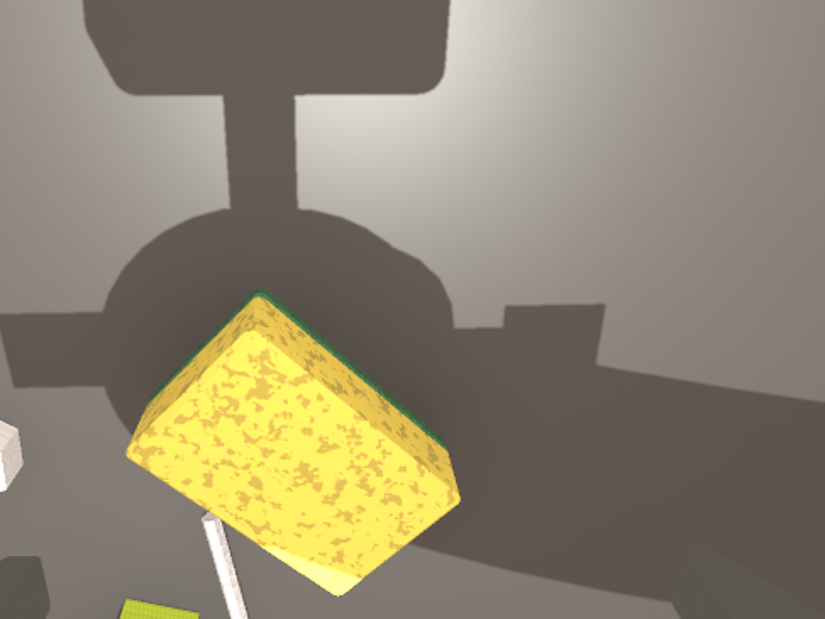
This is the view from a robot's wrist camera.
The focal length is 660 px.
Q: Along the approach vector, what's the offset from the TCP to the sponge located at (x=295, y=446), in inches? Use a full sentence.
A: Moving straight along its axis, the tool tip reaches the level of the sponge located at (x=295, y=446) after 3.3 in.
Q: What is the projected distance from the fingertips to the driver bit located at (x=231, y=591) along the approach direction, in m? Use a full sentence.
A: The forward offset of the driver bit located at (x=231, y=591) from the gripper's fingertips along the approach axis is 0.117 m.
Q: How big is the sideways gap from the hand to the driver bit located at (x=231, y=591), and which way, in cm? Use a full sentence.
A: I need to move sideways to line up with the driver bit located at (x=231, y=591), and the move is 5.1 cm to the left.
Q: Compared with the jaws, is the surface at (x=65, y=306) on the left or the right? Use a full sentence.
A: With the gripper as reference, the surface at (x=65, y=306) sits to the left.
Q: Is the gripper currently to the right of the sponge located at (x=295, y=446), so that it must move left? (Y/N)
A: Y.
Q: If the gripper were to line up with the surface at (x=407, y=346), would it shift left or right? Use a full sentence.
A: Horizontally, the surface at (x=407, y=346) is offset from the gripper to the right.
